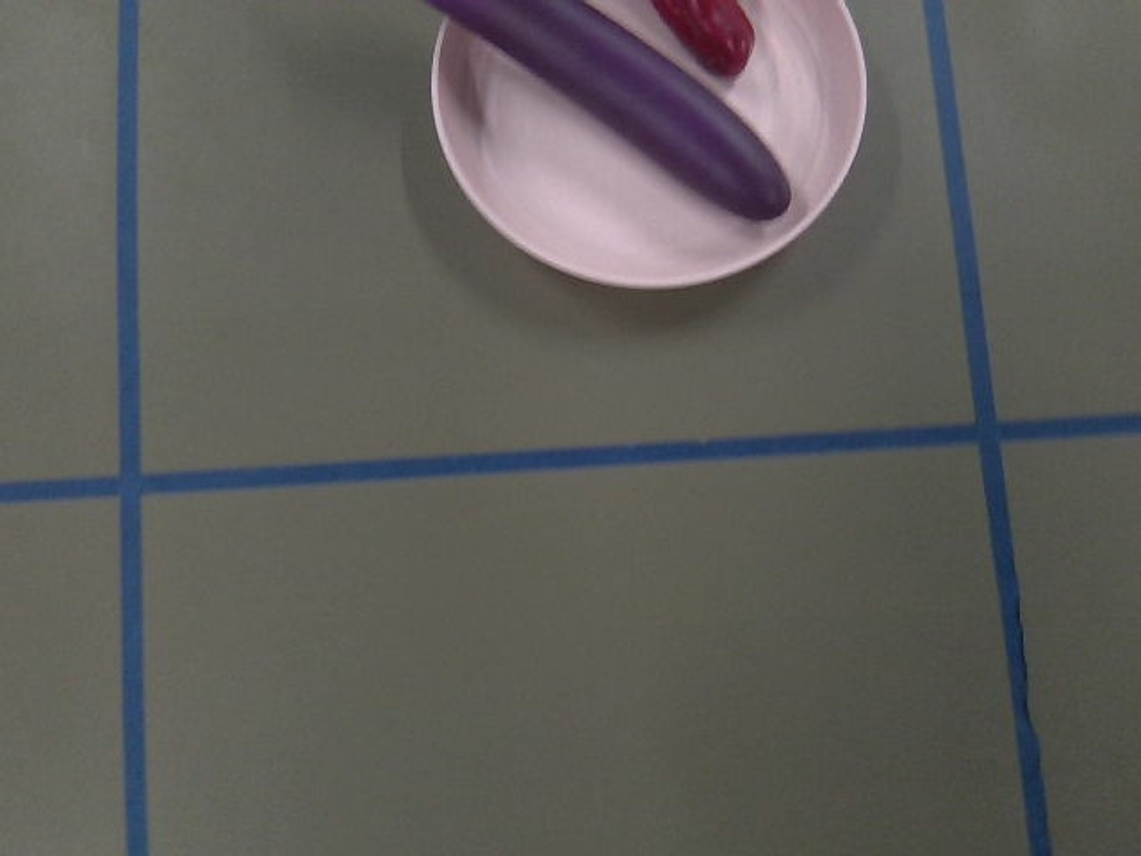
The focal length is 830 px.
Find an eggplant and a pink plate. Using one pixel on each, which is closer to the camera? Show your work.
Eggplant: at (560, 40), depth ≈ 34.0 cm
Pink plate: at (564, 188), depth ≈ 39.2 cm
Depths: 34.0 < 39.2
Closer: eggplant
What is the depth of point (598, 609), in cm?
37.3
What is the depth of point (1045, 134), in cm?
40.2
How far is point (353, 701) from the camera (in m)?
0.367
